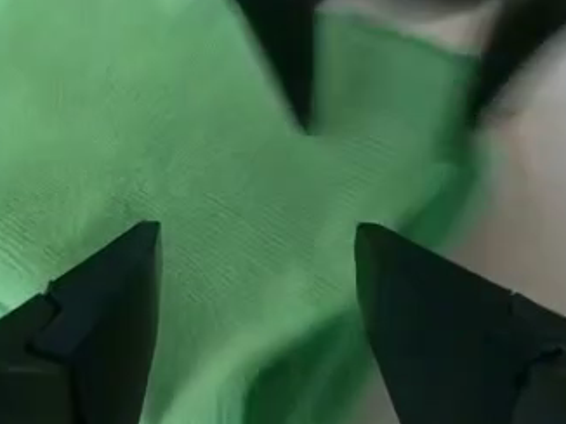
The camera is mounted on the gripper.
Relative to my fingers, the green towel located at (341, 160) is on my right.
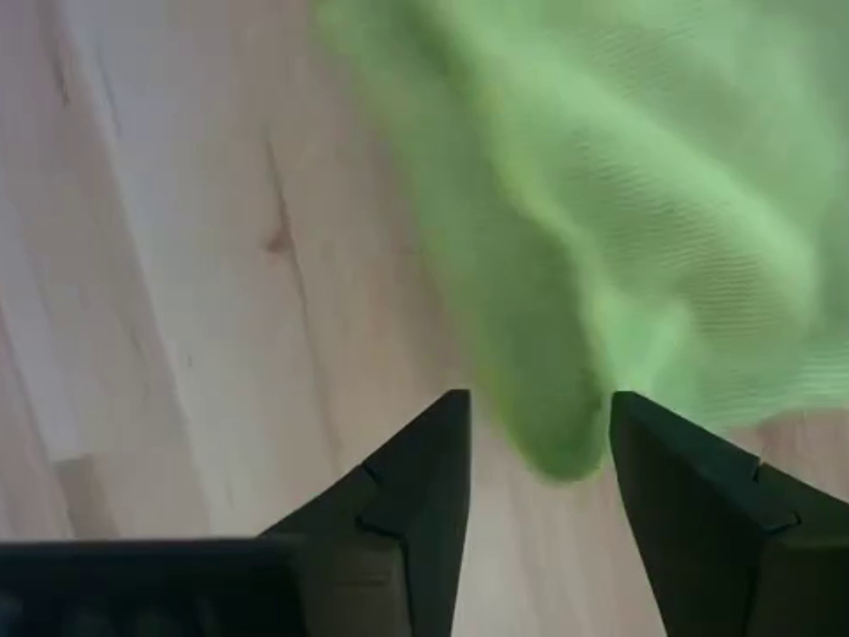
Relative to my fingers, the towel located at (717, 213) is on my right.
